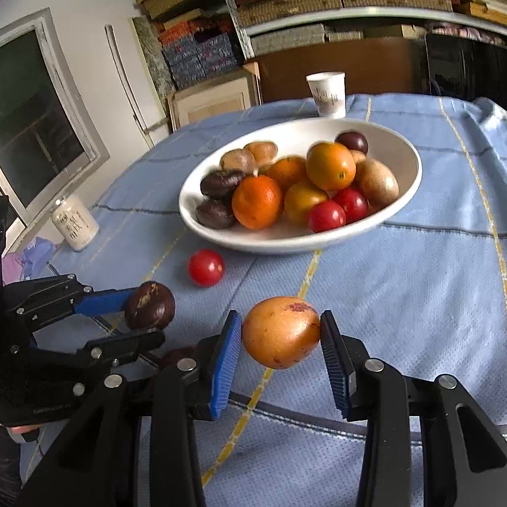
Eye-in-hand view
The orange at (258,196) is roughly 0.04 m across.
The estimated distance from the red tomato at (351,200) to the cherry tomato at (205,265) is 0.12 m.
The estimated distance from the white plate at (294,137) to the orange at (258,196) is 0.19 m.
